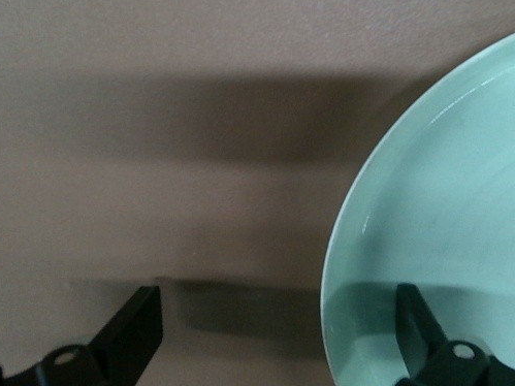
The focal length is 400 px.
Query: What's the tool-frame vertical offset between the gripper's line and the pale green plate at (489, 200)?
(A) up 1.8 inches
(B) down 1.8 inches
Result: A
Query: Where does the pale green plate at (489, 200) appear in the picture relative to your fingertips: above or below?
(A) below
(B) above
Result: B
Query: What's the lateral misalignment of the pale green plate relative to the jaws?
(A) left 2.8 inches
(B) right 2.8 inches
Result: B
